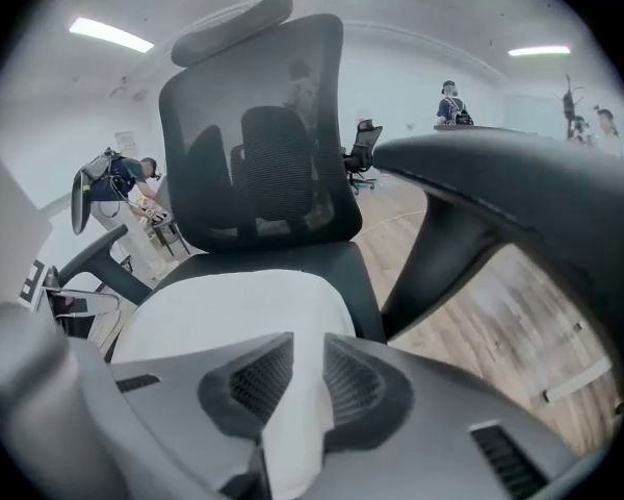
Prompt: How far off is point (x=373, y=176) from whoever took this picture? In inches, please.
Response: 104.1

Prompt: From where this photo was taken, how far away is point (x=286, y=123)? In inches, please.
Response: 9.8

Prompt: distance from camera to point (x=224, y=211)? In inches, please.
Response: 13.0

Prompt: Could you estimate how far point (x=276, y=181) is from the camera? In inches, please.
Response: 11.5

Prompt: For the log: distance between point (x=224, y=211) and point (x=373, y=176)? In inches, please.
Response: 116.0

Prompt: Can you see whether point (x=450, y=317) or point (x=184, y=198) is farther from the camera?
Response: point (x=450, y=317)

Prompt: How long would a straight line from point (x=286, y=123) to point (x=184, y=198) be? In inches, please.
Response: 11.9

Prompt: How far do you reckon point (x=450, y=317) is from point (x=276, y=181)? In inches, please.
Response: 34.6

